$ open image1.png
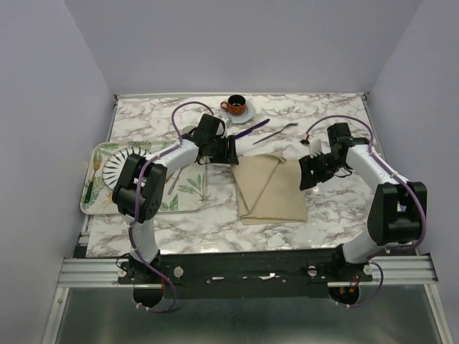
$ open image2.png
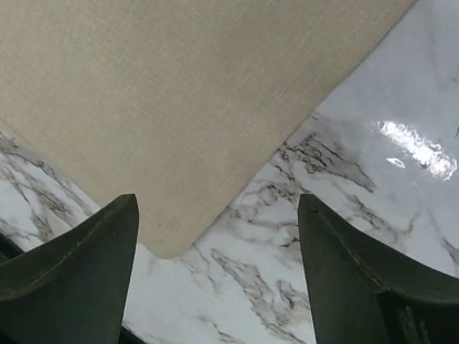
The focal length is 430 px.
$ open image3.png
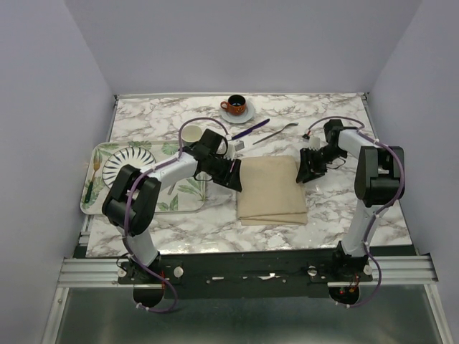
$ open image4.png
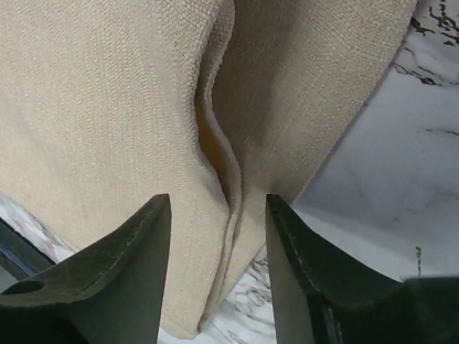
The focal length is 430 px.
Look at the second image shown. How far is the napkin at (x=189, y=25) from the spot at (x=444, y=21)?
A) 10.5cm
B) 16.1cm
A
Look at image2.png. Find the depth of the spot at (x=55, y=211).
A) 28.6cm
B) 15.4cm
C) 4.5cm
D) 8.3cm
A
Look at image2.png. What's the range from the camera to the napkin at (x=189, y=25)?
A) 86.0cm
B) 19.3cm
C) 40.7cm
B
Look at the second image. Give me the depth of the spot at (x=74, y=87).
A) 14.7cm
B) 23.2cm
B
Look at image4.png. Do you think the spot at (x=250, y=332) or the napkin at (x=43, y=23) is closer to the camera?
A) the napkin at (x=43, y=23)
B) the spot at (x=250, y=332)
A
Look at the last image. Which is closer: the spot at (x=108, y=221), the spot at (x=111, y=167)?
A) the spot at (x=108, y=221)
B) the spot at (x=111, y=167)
B
